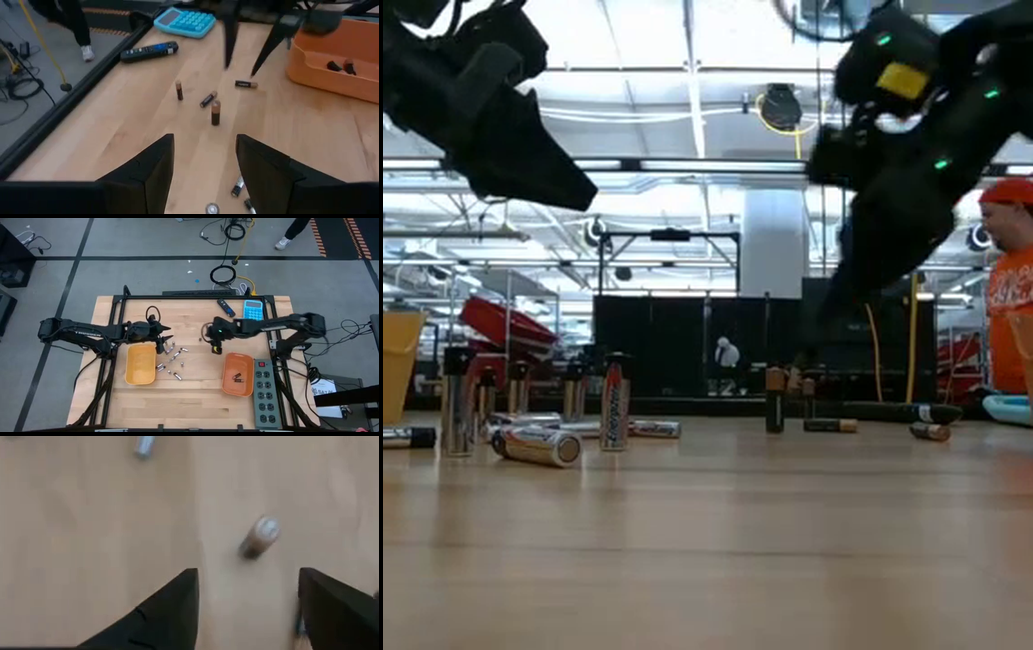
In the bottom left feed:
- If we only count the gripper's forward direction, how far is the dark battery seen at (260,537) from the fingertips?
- 5.4 cm.
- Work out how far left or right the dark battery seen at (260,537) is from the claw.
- Right 1.0 cm.
